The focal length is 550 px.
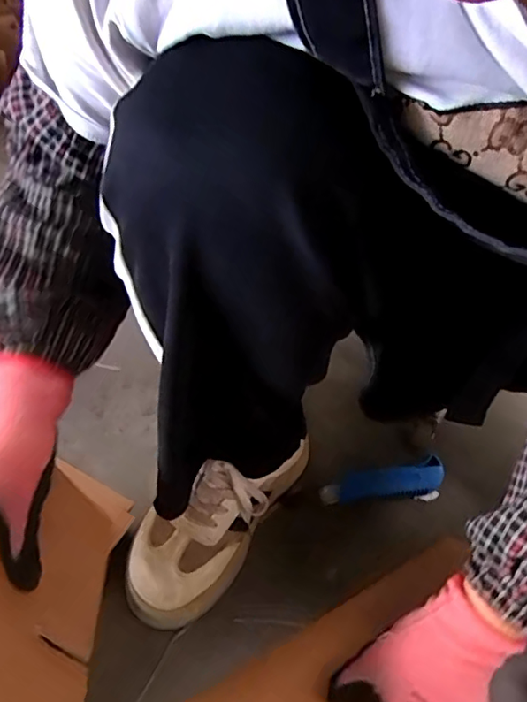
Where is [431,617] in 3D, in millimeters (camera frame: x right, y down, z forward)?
(108, 171, 350)

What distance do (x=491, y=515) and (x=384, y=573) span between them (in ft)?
0.73

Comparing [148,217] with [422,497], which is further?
[422,497]

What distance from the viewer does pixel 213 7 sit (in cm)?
18.5

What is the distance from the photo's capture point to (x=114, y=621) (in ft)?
1.53

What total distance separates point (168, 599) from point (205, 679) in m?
0.07

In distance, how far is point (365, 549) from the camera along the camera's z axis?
550 mm

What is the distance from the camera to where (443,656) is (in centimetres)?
33.5

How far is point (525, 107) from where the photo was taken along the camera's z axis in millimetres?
208

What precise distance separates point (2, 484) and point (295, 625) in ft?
0.97

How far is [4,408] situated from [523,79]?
13.08 inches

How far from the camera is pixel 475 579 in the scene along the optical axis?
342 mm

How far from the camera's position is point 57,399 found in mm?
371

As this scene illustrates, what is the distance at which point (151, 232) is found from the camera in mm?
225

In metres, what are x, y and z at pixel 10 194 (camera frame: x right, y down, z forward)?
(-0.182, -0.113, 0.393)

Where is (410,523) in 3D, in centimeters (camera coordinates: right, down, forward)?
(15.5, 18.2, 57.6)

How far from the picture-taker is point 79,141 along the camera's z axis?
14.19 inches

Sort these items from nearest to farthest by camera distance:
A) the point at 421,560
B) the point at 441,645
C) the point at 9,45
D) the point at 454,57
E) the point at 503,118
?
1. the point at 454,57
2. the point at 503,118
3. the point at 441,645
4. the point at 421,560
5. the point at 9,45

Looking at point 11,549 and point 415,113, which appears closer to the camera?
point 415,113

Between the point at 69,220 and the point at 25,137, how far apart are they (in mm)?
61

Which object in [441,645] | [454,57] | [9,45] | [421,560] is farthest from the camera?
[9,45]

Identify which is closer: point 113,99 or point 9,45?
point 113,99

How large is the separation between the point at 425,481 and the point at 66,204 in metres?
0.46
